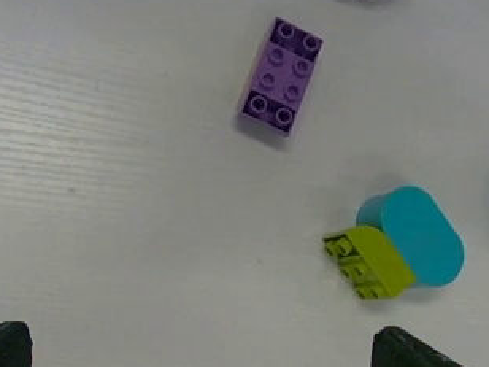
A ruler laid along the lime green lego at pixel column 372, row 264 would read about 45 mm.
From the lens, the lime green lego at pixel column 372, row 264 is about 342 mm away.
The width of the lime green lego at pixel column 372, row 264 is 32 mm.
